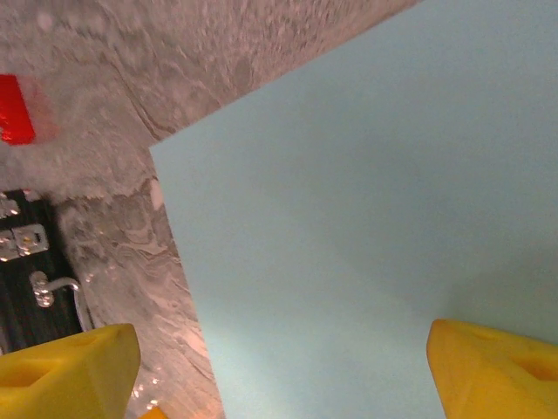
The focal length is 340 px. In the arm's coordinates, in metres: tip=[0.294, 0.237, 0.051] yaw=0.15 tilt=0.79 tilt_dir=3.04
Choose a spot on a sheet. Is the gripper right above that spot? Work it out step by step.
Sheet: pixel (366, 209)
Spot straight below the gripper: (354, 292)
Gap right in the picture ~ 0.003 m
Gap up in the picture ~ 0.030 m
Picture right, in the arm's axes = (cos(yaw), sin(yaw)) = (cos(0.15), sin(0.15)) = (0.989, 0.149)
Picture up, in the arm's axes = (-sin(yaw), cos(yaw)) = (-0.149, 0.989)
Move = gap right * picture right + gap up * picture up = 0.003 * (0.989, 0.149) + 0.030 * (-0.149, 0.989) = (-0.002, 0.030) m
New position = tip + move = (0.294, 0.237) + (-0.002, 0.030) = (0.292, 0.267) m
Length of the move = sqrt((-0.002)**2 + 0.030**2) = 0.030 m
Lined up (within 0.02 m)? 0.030 >= 0.02, so no
